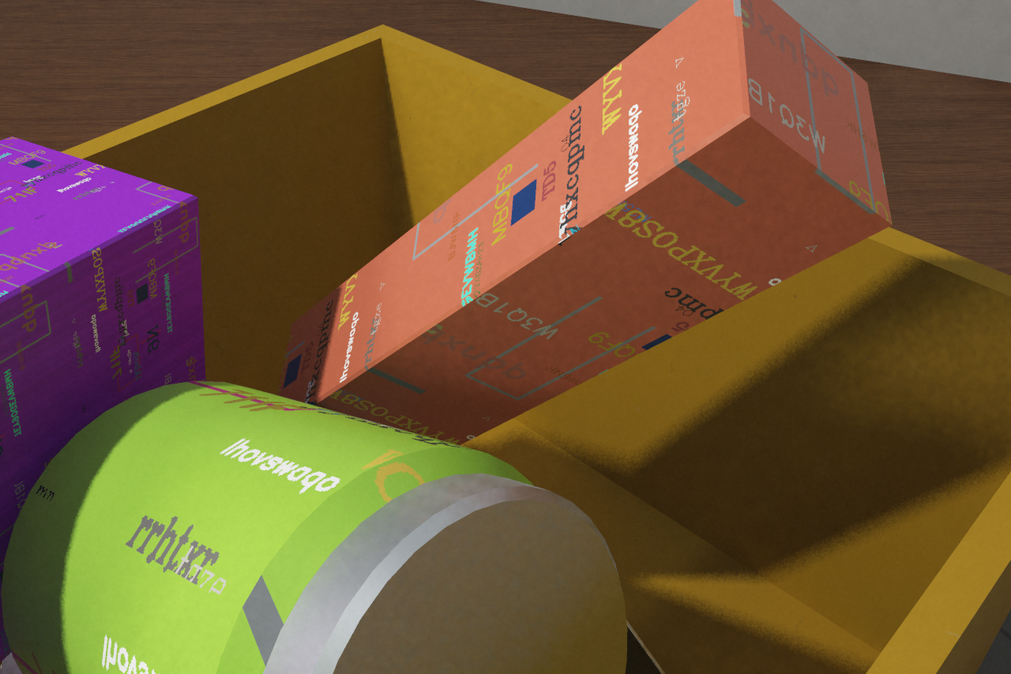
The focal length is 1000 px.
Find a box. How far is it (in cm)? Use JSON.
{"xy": [606, 230], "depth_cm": 20.2}
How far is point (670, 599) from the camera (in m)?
0.397
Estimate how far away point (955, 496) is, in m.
0.319
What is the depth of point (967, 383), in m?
0.296
